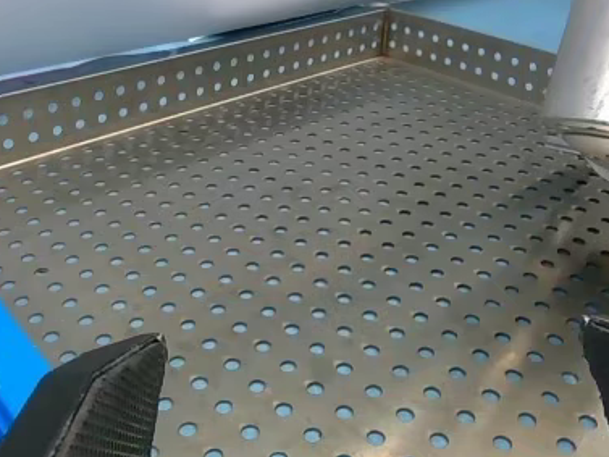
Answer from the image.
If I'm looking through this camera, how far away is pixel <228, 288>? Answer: Approx. 11.5 inches
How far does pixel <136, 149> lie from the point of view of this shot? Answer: Approx. 16.2 inches
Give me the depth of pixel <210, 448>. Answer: Approx. 8.5 inches
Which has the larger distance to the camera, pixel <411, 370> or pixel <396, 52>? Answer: Pixel <396, 52>
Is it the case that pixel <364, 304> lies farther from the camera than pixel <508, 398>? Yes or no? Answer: Yes
